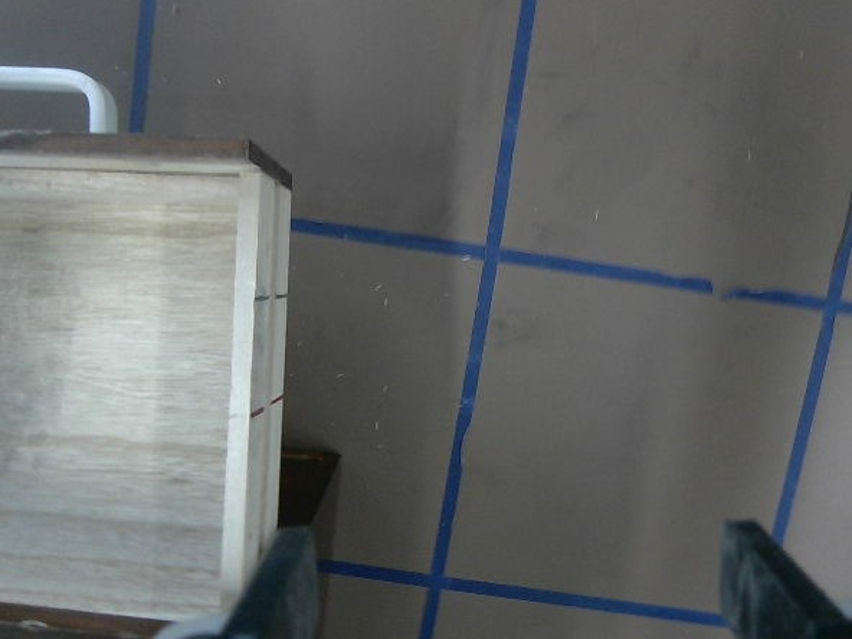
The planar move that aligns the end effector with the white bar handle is 8.6 inches to the left and 5.6 inches up.
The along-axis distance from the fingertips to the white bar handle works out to 6.2 inches.
